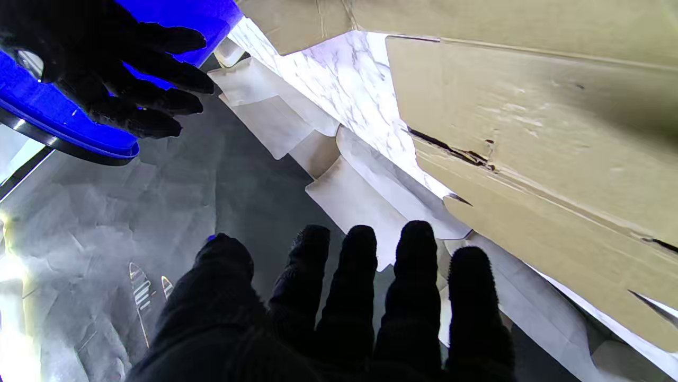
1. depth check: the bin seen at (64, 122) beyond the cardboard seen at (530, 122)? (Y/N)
Y
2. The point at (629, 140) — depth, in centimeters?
16.0 cm
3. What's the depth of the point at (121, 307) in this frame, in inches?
30.8 in
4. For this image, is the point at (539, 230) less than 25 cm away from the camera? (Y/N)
N
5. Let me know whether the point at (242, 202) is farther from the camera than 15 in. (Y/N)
Y
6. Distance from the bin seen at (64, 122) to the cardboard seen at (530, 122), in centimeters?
41.5 cm
